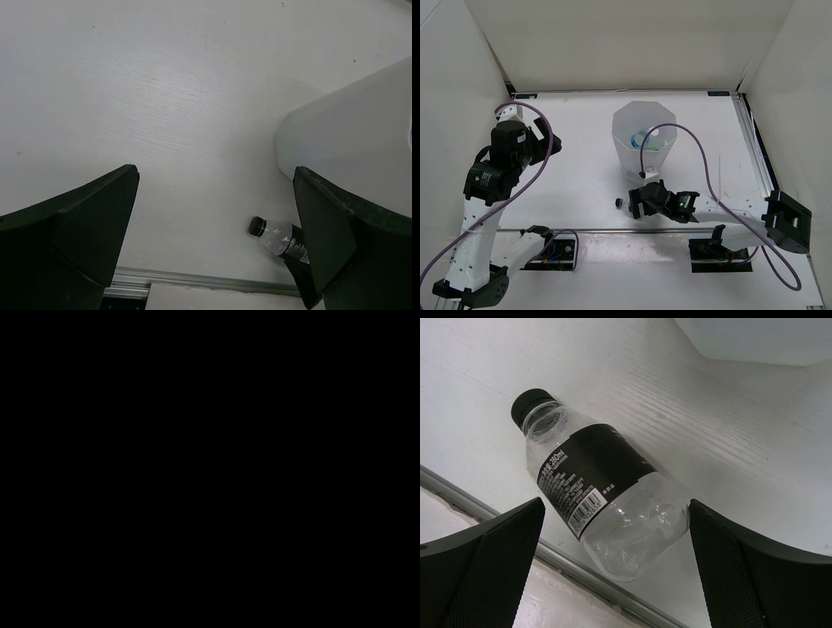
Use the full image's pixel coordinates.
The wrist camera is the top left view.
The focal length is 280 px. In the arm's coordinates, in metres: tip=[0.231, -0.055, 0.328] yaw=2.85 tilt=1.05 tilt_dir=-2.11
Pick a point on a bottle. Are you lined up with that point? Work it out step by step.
Bottle: pixel (275, 234)
Where the gripper would land, going straight down: (141, 171)
Offset right in the image ≈ 0.239 m
Offset up in the image ≈ -0.111 m
Image right, in the arm's axes = (cos(yaw), sin(yaw)) = (cos(2.85), sin(2.85)) = (-0.958, 0.287)
Image up, in the arm's axes = (-sin(yaw), cos(yaw)) = (-0.287, -0.958)
Move = offset right * image right + offset up * image up = 0.239 * (-0.958, 0.287) + (-0.111) * (-0.287, -0.958) = (-0.197, 0.175) m
Target = tip + move = (0.231, -0.055) + (-0.197, 0.175) = (0.034, 0.120) m
Distance to move = sqrt((-0.197)^2 + 0.175^2) = 0.264 m
Lined up (within 0.02 m)? 0.264 >= 0.02, so no
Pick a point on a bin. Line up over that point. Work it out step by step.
Bin: pixel (352, 152)
Where the gripper would land, going straight down: (141, 171)
Offset right in the image ≈ 0.209 m
Offset up in the image ≈ 0.023 m
Image right, in the arm's axes = (cos(yaw), sin(yaw)) = (cos(2.85), sin(2.85)) = (-0.958, 0.287)
Image up, in the arm's axes = (-sin(yaw), cos(yaw)) = (-0.287, -0.958)
Move = offset right * image right + offset up * image up = 0.209 * (-0.958, 0.287) + 0.023 * (-0.287, -0.958) = (-0.207, 0.038) m
Target = tip + move = (0.231, -0.055) + (-0.207, 0.038) = (0.024, -0.017) m
Distance to move = sqrt((-0.207)^2 + 0.038^2) = 0.210 m
Lined up before the move (within 0.02 m)? 0.210 >= 0.02, so no
